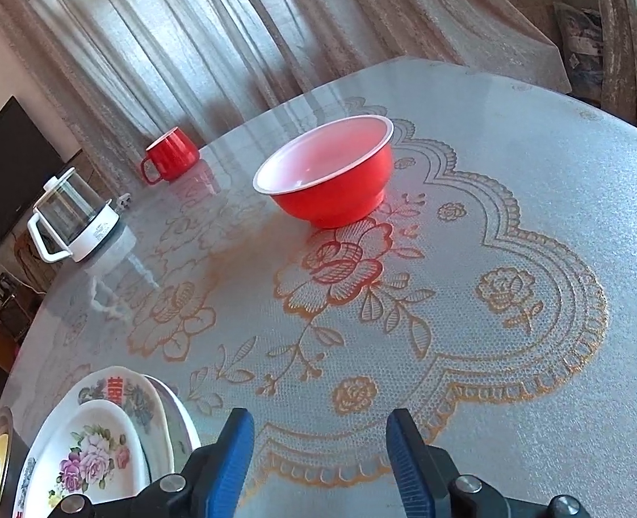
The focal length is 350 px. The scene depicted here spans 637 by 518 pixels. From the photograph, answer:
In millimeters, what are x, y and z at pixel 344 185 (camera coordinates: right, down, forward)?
(17, -48, 226)

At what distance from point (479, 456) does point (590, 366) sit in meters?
0.066

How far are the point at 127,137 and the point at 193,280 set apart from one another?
68.36 inches

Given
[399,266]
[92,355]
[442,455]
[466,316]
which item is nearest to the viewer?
[442,455]

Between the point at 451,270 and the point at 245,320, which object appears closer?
the point at 451,270

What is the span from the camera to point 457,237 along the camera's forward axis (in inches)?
8.18

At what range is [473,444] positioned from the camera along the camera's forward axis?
11.7 cm

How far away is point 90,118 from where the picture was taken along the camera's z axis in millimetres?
1483

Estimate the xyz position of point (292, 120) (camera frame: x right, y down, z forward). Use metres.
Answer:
(-0.043, -0.240, 0.569)

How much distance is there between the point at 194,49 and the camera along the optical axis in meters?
1.422

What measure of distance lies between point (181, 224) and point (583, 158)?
0.449m

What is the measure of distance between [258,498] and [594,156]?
335 mm

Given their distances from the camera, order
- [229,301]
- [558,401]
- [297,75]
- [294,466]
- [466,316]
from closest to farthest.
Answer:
[558,401] < [294,466] < [466,316] < [229,301] < [297,75]

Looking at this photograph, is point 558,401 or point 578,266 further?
point 578,266

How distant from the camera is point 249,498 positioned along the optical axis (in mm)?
136

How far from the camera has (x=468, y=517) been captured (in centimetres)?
5.7

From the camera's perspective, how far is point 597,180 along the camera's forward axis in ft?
0.630

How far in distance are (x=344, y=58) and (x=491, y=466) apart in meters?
1.765

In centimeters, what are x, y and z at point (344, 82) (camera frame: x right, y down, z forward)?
(5.2, -37.0, 65.7)

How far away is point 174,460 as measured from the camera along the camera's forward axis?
0.120m

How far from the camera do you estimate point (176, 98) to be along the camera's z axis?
1546mm

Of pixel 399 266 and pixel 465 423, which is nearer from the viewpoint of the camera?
pixel 465 423

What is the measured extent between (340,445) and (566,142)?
0.975ft
